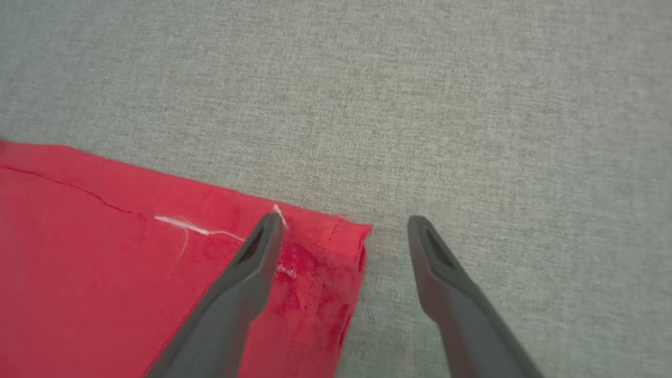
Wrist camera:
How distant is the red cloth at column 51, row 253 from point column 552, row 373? ~209 mm
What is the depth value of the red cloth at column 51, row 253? ~134 mm
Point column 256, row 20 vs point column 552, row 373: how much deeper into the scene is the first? ~47 mm
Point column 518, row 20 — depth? ~143 mm
